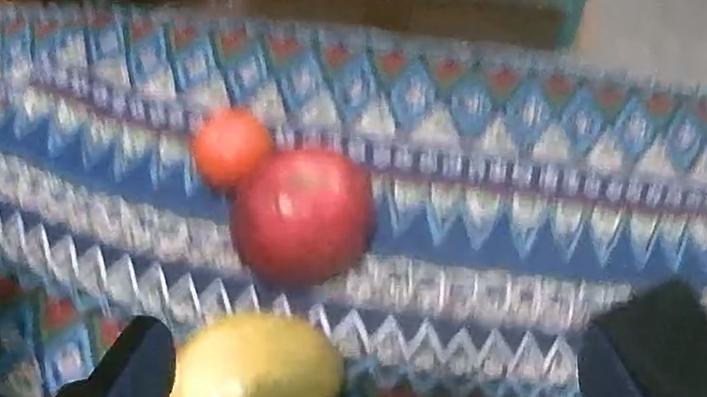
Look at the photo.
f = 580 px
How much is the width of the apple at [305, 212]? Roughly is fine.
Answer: ~69 millimeters
